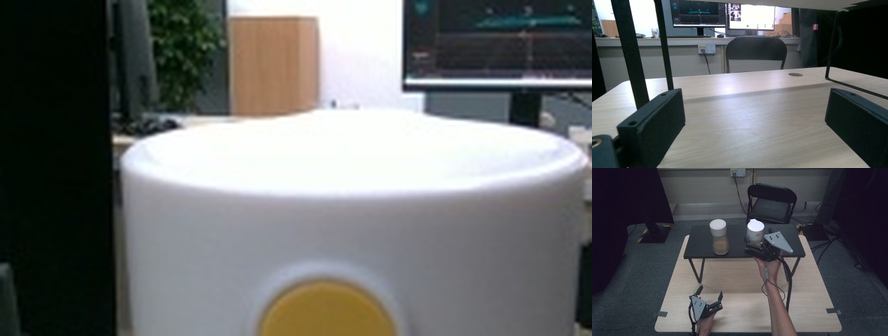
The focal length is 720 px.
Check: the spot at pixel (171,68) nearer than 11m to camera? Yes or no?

yes

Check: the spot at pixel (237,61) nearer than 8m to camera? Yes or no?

yes

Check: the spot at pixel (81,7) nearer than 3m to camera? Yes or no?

yes

